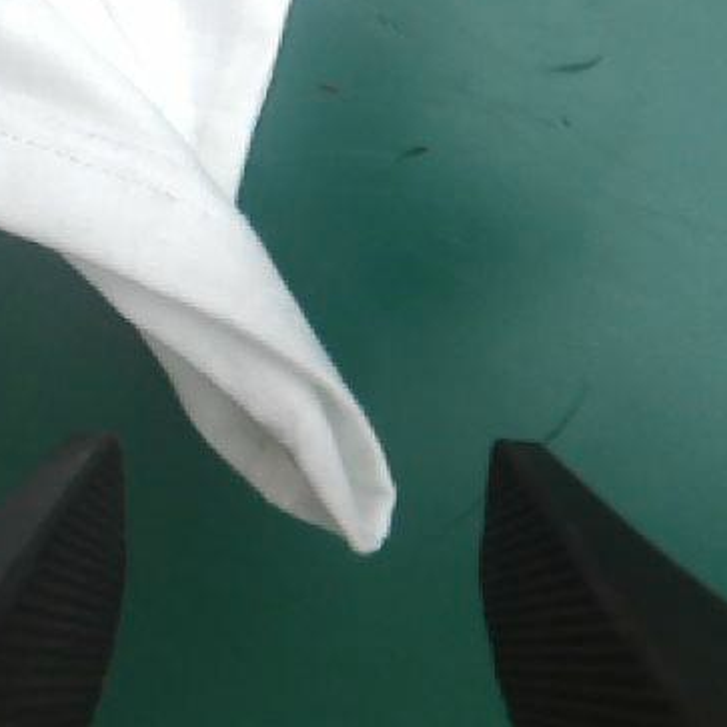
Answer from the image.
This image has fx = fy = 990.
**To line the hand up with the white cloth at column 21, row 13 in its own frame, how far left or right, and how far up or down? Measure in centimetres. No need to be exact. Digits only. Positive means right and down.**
-5, -5

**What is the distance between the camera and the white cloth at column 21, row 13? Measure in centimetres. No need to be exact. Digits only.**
16

